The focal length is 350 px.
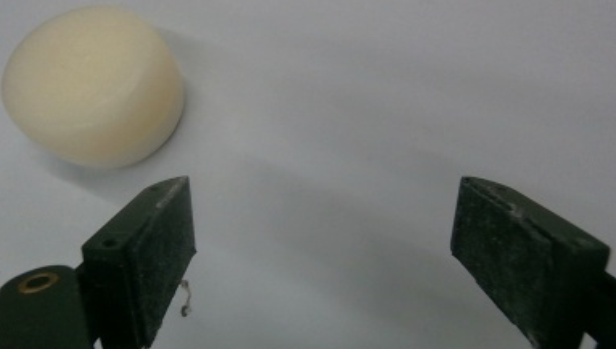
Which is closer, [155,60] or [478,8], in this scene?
[155,60]

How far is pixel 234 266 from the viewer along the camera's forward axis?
5.22 inches

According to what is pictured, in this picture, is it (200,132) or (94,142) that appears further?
(200,132)

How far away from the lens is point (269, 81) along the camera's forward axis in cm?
16.2

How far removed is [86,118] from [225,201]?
6.0 cm

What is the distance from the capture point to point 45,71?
12.9cm

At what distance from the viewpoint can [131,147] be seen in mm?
136

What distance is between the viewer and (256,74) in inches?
6.46

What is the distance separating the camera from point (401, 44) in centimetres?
16.5

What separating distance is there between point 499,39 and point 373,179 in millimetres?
91

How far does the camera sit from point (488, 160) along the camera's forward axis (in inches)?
5.59

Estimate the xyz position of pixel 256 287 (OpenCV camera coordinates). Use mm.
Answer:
(-19, 42, 129)

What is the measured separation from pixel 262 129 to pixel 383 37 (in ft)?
0.238

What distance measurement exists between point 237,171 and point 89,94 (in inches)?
2.45

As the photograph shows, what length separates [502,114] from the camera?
149 mm

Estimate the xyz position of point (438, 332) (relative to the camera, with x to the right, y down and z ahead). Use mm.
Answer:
(45, 54, 121)

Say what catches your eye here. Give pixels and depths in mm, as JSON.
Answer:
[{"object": "soap", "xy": [90, 86], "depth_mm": 127}]
